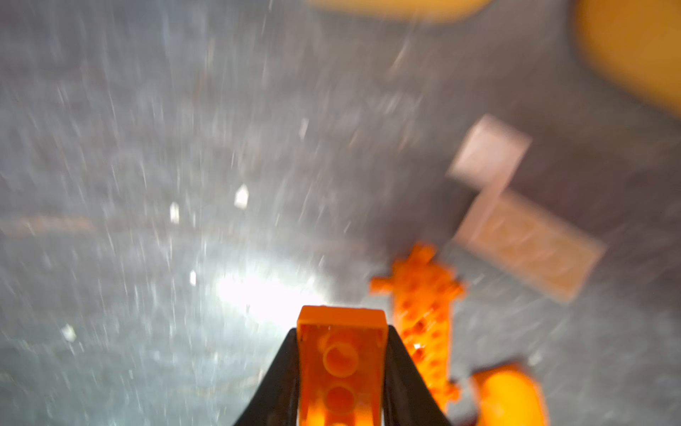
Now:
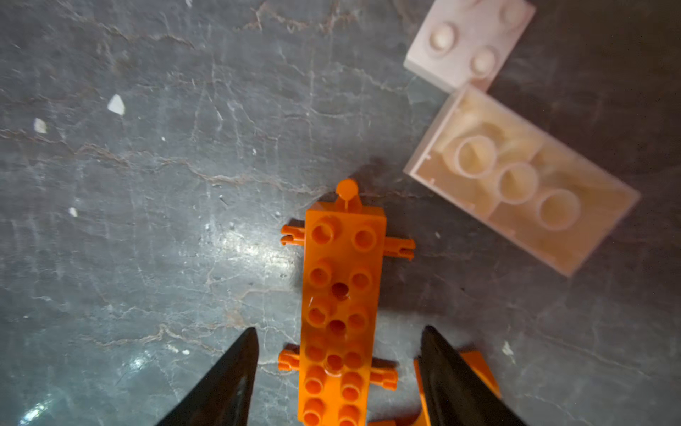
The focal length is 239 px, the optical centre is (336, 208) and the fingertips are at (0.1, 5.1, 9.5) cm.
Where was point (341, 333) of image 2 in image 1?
[422, 357]
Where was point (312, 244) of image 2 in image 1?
[402, 293]
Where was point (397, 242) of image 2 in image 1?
[454, 288]
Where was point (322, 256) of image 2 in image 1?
[408, 301]
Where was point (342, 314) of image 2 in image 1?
[423, 343]
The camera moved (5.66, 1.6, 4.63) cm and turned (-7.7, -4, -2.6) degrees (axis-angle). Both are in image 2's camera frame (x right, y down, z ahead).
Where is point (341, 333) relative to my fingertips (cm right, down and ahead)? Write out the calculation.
In image 1: (422, 357)
Lens distortion: small
With the camera's turn undone = (422, 357) rotated by (7.7, 4, 2.6) degrees = (428, 323)
Disparity in x = 428 - 341 = 87 px
Pixels from centre = 428 - 336 = 92 px
Depth = (focal length × move right - pixels from centre × move ahead) / disparity = (239 × 5.66 - 92 × 4.63) / 87 = (1352.74 - 425.96) / 87 = 926.78 / 87 = 10.7 cm
Right of the camera ≈ 0.2 cm
Down from the camera ≈ 5.2 cm
Offset = (right, down, depth) - fingertips = (0.2, 5.2, 10.7) - (0.1, 5.1, 9.5) = (0.1, 0.1, 1.2) cm
Would closing now pinch that exact spot? maybe
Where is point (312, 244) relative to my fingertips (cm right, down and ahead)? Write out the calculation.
In image 1: (402, 293)
Lens distortion: small
With the camera's turn undone = (402, 293) rotated by (7.7, 4, 2.6) degrees = (414, 263)
Disparity in x = 414 - 312 = 102 px
Pixels from centre = 414 - 336 = 78 px
Depth = (focal length × move right - pixels from centre × move ahead) / disparity = (239 × 5.66 - 78 × 4.63) / 102 = (1352.74 - 361.14) / 102 = 991.6 / 102 = 9.7 cm
Right of the camera ≈ -1.0 cm
Down from the camera ≈ 1.3 cm
Offset = (right, down, depth) - fingertips = (-1.0, 1.3, 9.7) - (0.1, 5.1, 9.5) = (-1.1, -3.8, 0.2) cm
Would closing now pinch that exact spot? no
